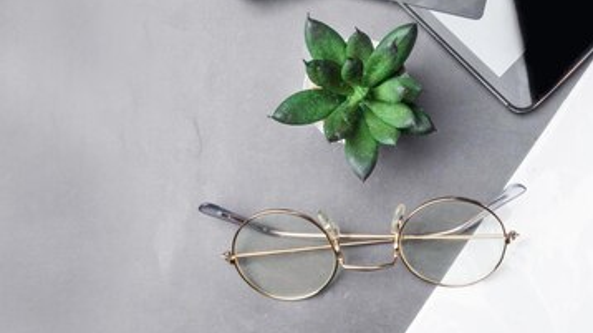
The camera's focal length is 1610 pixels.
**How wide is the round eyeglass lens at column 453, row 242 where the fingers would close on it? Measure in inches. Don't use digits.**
two inches

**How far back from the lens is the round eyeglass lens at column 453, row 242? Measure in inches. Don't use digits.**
thirty inches

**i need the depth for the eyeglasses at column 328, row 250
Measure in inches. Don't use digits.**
thirty inches

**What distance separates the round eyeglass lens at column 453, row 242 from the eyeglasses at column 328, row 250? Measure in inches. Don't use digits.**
two inches

